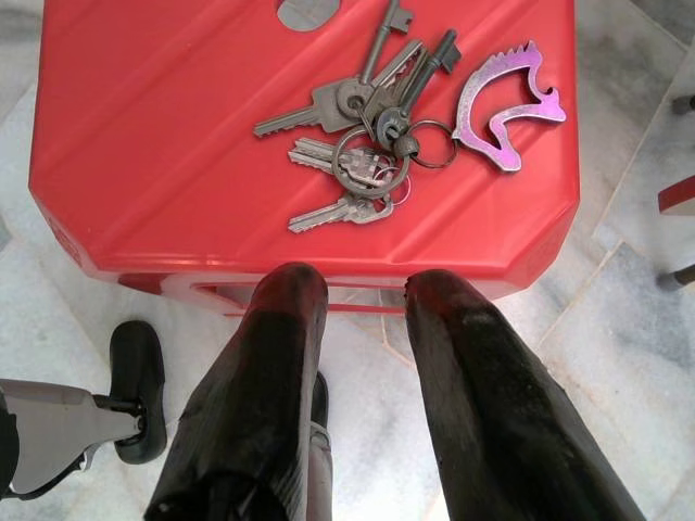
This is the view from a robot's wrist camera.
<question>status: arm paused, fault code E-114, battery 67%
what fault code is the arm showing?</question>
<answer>the fault code is E-114.</answer>
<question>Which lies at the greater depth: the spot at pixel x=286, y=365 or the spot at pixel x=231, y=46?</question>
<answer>the spot at pixel x=231, y=46</answer>
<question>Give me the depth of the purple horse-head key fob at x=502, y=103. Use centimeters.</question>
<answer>20 cm</answer>
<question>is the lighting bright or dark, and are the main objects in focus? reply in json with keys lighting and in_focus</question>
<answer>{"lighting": "bright", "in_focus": true}</answer>
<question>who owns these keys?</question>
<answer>i can't tell who owns them from a photo.</answer>
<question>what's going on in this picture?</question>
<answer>a bunch of keys with a purple-pink metal fob is lying on a red plastic stool, with two dark gripper fingers reaching in from below over a marble-look floor.</answer>
